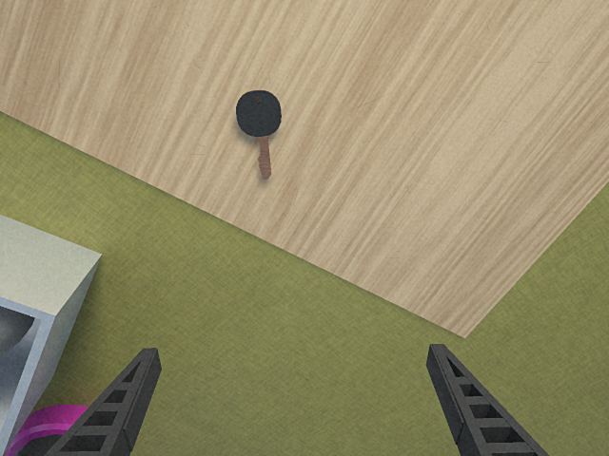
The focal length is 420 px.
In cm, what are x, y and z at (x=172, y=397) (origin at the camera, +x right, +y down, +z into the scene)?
(-10.8, 13.9, 34.0)

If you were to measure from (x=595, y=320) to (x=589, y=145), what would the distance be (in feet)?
0.504

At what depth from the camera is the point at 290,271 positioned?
297 millimetres

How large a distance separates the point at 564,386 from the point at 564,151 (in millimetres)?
221

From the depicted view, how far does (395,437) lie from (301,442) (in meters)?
0.086

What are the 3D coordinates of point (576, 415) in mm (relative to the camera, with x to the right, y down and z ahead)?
(252, 174, 386)

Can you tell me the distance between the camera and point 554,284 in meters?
0.320

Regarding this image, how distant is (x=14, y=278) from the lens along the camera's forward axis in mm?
226

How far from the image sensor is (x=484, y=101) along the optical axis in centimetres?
25.5

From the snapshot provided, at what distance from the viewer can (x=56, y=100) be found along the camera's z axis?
236 millimetres

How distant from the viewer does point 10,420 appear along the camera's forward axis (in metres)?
0.248

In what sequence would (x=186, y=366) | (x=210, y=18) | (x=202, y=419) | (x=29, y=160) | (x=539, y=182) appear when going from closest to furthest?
1. (x=210, y=18)
2. (x=29, y=160)
3. (x=539, y=182)
4. (x=186, y=366)
5. (x=202, y=419)

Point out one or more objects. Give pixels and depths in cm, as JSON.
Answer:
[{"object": "key", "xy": [260, 123], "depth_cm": 24.7}]

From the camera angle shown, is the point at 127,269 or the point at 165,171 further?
the point at 127,269

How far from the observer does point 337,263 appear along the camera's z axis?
296 millimetres

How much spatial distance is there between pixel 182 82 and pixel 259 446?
0.310m

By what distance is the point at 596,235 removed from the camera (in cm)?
30.3

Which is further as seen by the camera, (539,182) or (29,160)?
(539,182)
